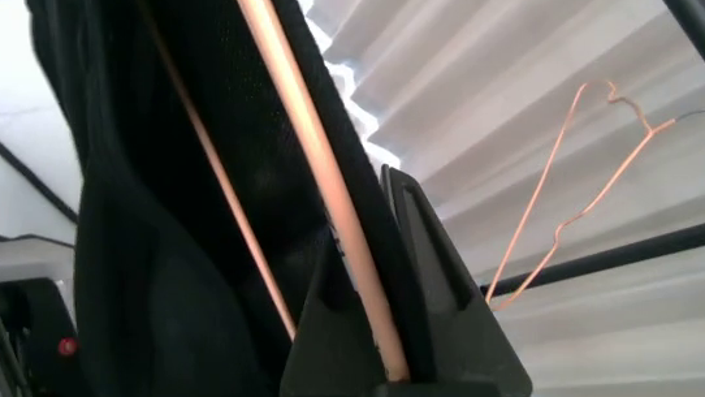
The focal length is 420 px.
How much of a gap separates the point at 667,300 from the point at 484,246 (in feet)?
1.582

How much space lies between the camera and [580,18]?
0.965 m

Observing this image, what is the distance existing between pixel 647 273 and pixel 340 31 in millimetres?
1209

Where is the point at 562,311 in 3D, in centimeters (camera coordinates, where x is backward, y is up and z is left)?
(-122.3, -32.2, -59.7)

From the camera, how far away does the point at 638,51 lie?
35.36 inches

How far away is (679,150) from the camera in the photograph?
892 mm

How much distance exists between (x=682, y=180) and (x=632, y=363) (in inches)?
19.73

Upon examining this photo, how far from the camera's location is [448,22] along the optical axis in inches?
48.94

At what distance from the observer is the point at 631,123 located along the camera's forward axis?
941mm

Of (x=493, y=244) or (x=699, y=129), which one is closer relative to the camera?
(x=699, y=129)

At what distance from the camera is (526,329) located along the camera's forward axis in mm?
1335

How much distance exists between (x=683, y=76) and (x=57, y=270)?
49.91 inches

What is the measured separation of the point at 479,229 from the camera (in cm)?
134.4

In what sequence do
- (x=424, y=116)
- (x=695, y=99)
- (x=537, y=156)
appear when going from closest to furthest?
(x=695, y=99) < (x=537, y=156) < (x=424, y=116)

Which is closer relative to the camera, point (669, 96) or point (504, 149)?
point (669, 96)

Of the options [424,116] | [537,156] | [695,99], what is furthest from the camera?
[424,116]

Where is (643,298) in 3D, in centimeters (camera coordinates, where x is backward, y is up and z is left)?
(-104.3, -24.3, -70.5)

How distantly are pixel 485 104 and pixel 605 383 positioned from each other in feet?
2.740

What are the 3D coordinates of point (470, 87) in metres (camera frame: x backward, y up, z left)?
(-1.258, 0.329, -0.347)

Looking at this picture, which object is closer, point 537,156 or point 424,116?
point 537,156

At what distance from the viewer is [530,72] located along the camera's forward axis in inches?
43.36

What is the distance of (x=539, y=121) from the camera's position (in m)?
1.126

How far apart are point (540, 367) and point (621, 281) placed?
1.352 ft
